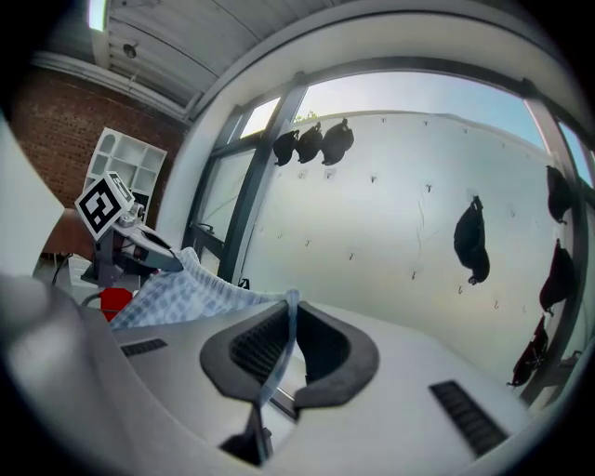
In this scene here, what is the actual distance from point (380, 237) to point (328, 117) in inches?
28.12

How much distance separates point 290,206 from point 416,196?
53.9 centimetres

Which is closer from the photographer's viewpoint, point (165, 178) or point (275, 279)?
point (275, 279)

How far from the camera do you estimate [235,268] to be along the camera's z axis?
836 millimetres

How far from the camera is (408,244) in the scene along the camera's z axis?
0.39 meters

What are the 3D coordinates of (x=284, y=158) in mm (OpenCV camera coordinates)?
(-50, -462, 769)

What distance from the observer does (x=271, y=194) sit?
2.574 feet

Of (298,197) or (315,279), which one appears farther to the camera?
(298,197)

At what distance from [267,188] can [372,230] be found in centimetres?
62.3

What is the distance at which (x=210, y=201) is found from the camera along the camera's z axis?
1.21m

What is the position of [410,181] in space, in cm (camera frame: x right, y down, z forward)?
(43.1, -20.0, 40.6)

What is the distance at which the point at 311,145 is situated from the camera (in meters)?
0.68

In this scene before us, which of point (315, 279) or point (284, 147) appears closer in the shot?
point (315, 279)

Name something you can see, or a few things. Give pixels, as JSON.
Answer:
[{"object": "fabric", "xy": [201, 292]}]

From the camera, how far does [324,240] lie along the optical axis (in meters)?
0.57

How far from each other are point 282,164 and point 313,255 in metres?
0.56

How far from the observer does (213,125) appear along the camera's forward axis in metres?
1.24

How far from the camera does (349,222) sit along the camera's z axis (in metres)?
0.52
